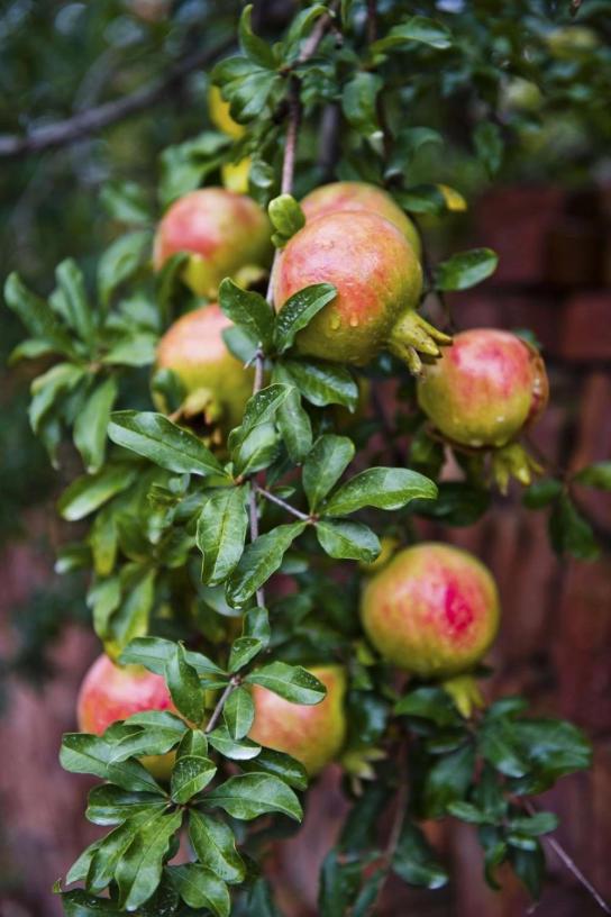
the green leaf at (163,443) real width:
0.02m
the ripe pomegranate at (358,287) real width:
0.07m
the green leaf at (163,443) camera range:
0.63m
the stem at (281,502) size along longest axis:
0.03m
